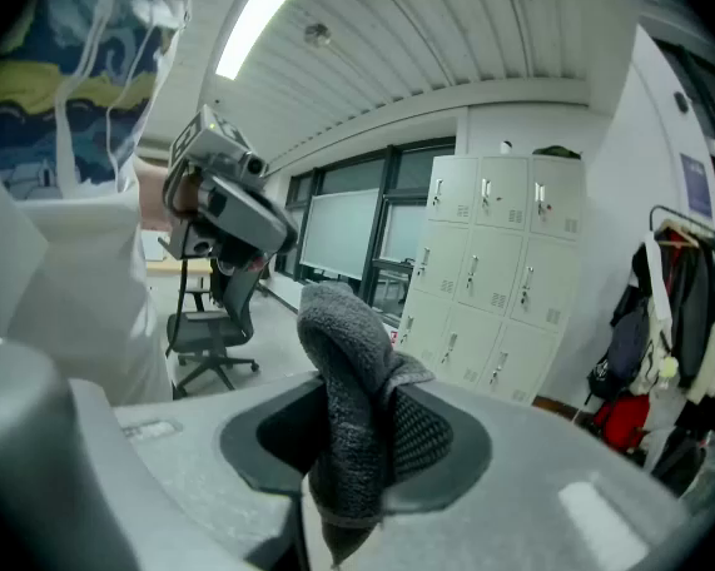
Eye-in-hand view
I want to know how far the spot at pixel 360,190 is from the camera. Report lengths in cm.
258.6 cm
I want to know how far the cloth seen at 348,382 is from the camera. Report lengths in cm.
8.5 cm
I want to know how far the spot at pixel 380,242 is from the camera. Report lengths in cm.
230.1 cm
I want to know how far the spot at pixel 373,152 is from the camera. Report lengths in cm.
238.9 cm
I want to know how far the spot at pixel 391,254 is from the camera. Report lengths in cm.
226.5 cm
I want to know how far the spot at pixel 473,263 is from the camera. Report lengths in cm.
93.4 cm
